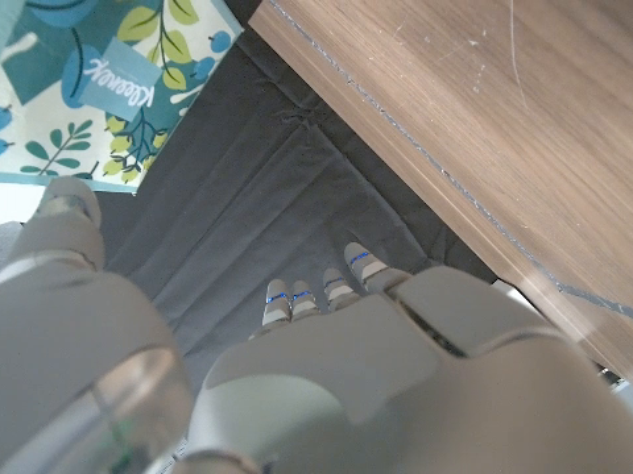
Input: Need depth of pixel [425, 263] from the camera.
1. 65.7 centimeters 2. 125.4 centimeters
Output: 1
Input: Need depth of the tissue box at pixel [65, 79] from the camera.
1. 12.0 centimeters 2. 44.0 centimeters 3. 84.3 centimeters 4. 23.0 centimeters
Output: 1
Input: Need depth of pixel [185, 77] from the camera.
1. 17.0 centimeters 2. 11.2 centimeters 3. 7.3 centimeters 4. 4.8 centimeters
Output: 1
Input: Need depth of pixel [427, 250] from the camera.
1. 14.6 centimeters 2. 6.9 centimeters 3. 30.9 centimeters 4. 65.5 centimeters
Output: 4
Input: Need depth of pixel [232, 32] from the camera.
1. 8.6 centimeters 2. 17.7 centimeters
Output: 2
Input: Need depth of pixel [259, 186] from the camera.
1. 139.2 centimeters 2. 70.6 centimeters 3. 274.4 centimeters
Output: 2
